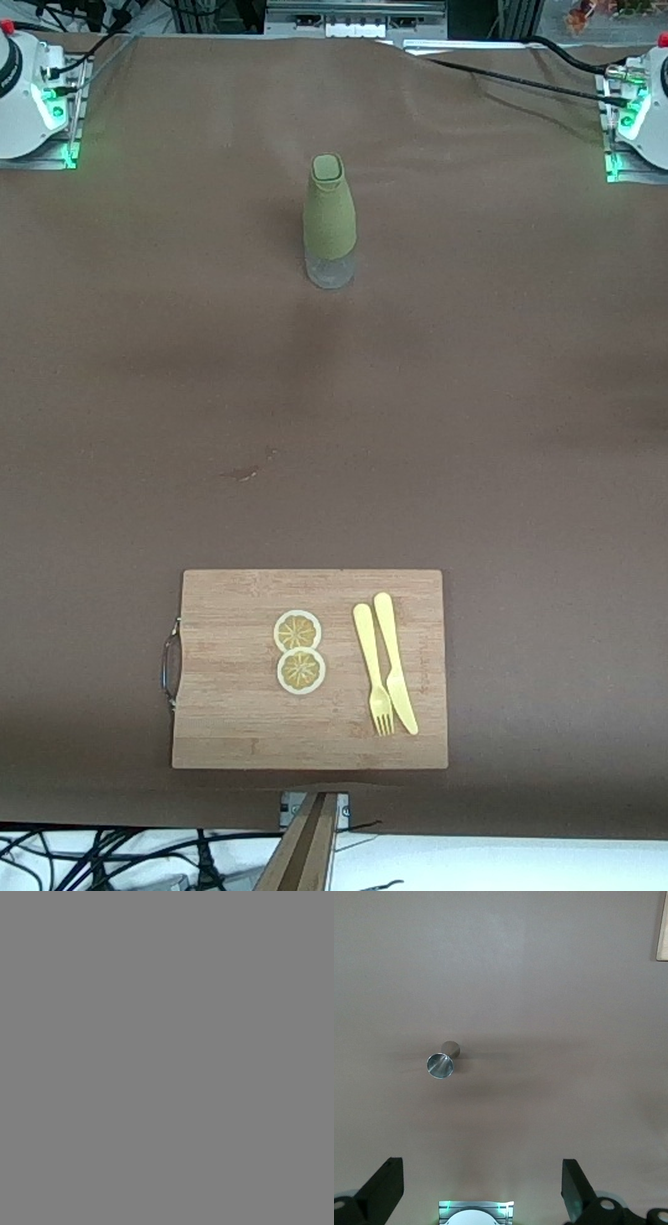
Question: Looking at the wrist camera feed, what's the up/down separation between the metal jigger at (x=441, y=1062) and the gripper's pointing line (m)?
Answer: up by 0.032 m

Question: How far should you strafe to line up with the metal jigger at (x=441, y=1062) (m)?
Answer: left by 0.096 m

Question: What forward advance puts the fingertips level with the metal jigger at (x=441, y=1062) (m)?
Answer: 0.315 m

